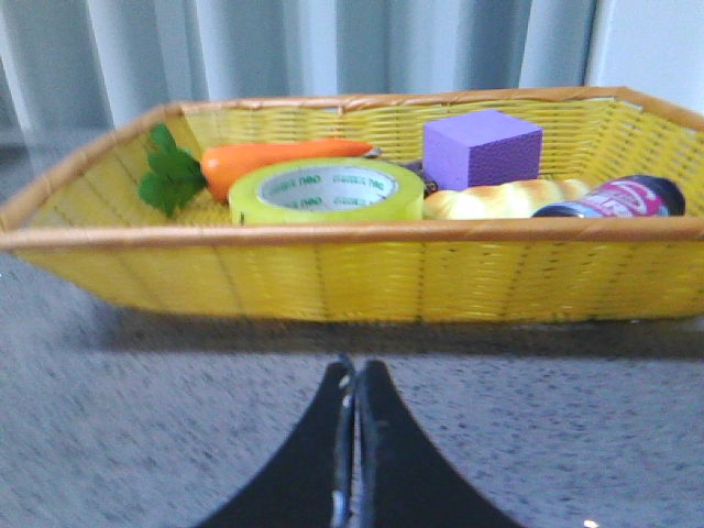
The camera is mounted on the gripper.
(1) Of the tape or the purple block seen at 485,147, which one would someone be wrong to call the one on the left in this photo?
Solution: the purple block
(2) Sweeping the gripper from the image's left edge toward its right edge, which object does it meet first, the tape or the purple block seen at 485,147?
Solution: the tape
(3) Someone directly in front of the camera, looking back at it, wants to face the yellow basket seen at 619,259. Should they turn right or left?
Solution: left
